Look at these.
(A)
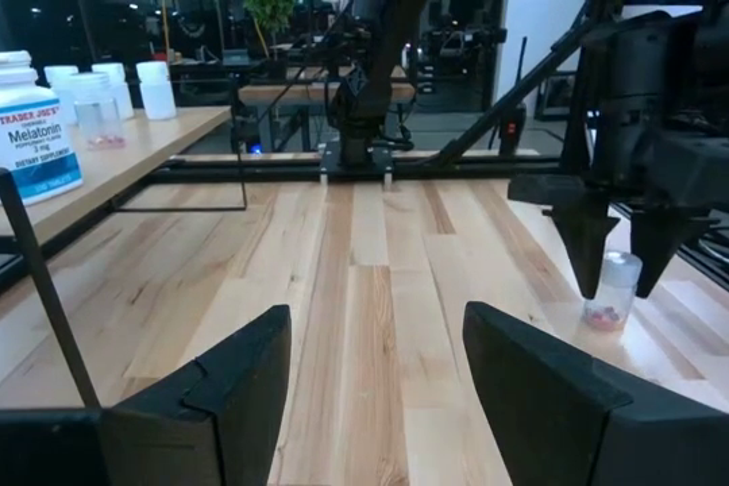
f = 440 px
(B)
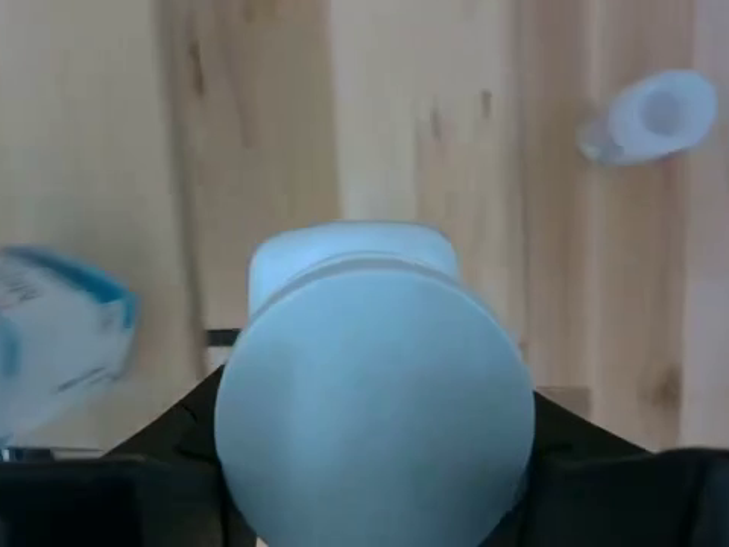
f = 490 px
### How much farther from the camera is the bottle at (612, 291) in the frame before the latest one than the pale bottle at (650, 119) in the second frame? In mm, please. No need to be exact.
170 mm

